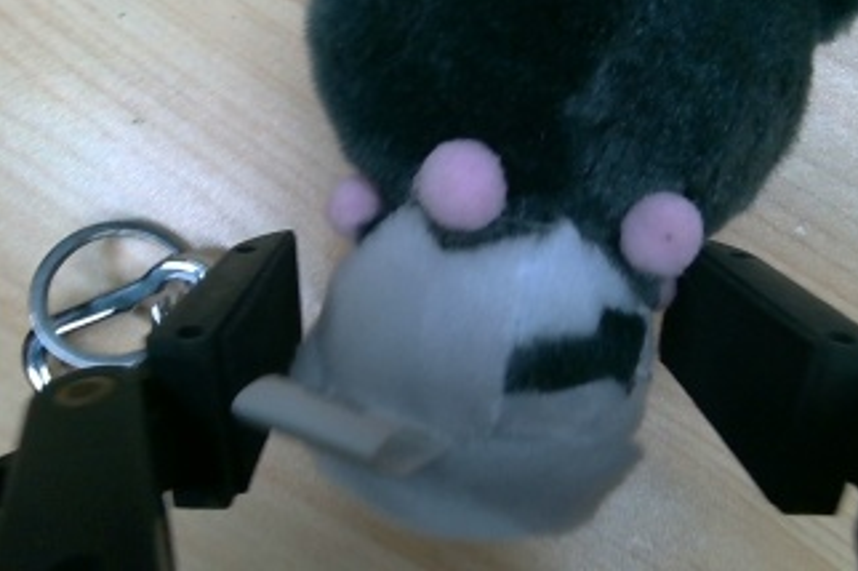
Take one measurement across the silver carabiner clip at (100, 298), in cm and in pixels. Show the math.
Physical span ≈ 4.4 cm
Endpoints: (35, 388), (155, 224)
Span in the image = √((155 − 35)² + (388 − 224)²) = 203 px
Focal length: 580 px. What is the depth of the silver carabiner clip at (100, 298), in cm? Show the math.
Distance from the camera = focal length × physical span ÷ span in the image = 580 × 4.4 ÷ 203 = 12.6 cm
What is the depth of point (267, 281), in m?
0.083
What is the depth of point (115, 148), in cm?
11.8
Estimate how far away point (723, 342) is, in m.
0.081
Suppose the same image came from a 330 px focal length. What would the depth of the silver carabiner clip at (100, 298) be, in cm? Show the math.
Distance from the camera = focal length × physical span ÷ span in the image = 330 × 4.4 ÷ 203 = 7.2 cm
